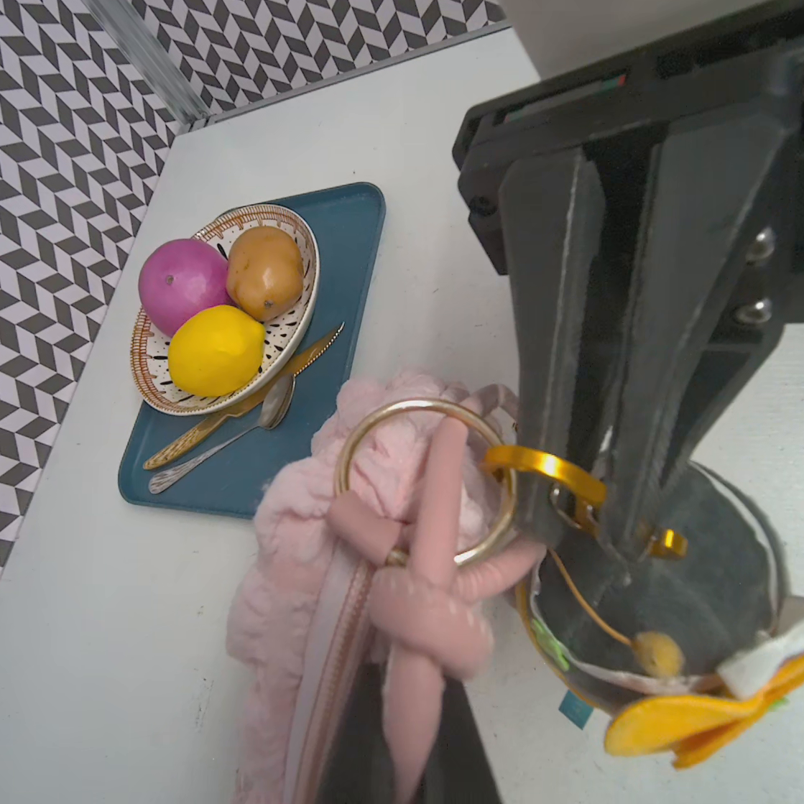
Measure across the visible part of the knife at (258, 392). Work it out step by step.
Actual size: about 19.7 cm
Endpoints: (147, 469), (335, 339)
Size in the image = sqrt((335 - 147)^2 + (469 - 339)^2) = 229 px
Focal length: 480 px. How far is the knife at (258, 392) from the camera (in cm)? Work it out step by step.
Distance = focal length * actual size / size in the image = 480 * 19.7 / 229 = 41.3 cm
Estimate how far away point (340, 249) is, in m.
0.431
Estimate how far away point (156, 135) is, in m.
0.620
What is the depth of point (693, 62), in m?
0.100
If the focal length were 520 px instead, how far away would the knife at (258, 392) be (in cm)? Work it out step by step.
Distance = focal length * actual size / size in the image = 520 * 19.7 / 229 = 44.7 cm
